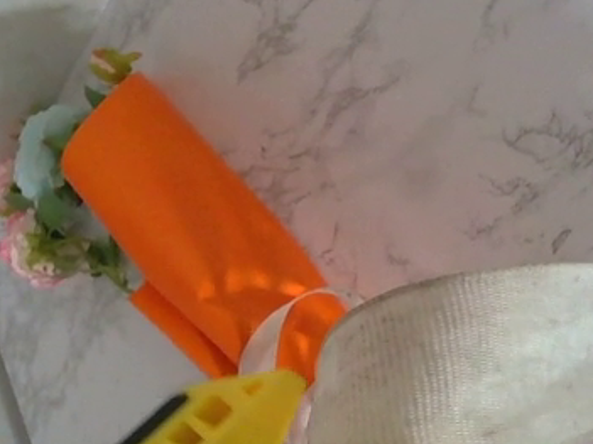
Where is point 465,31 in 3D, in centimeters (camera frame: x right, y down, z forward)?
(9.1, -10.3, 36.3)

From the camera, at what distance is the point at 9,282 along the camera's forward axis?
79.9 cm

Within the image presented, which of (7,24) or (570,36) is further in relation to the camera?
(7,24)

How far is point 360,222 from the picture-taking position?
421mm

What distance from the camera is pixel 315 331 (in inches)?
14.61

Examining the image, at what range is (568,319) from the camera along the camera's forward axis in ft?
0.272

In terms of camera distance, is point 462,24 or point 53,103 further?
point 53,103

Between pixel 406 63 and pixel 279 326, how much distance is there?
0.171 meters

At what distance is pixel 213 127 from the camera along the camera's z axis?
1.686 ft

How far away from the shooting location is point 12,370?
0.813 meters

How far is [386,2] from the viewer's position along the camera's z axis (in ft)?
1.305

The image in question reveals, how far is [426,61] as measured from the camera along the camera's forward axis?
381 millimetres

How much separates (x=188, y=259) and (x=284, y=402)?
17.9 cm

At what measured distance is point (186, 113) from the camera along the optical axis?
0.536 meters

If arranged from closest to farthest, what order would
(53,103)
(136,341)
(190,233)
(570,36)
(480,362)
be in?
(480,362) < (570,36) < (190,233) < (136,341) < (53,103)

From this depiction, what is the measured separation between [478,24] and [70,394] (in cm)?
57.2

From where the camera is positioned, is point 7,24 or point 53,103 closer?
point 7,24

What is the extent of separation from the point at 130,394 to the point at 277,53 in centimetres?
35.6

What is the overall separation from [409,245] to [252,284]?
96 mm

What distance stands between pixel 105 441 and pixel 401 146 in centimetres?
45.9

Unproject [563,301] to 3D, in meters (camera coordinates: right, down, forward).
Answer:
(0.034, 0.010, 0.083)

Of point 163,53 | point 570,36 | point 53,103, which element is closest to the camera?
point 570,36

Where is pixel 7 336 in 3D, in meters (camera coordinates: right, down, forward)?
(-0.356, 0.142, 0.816)
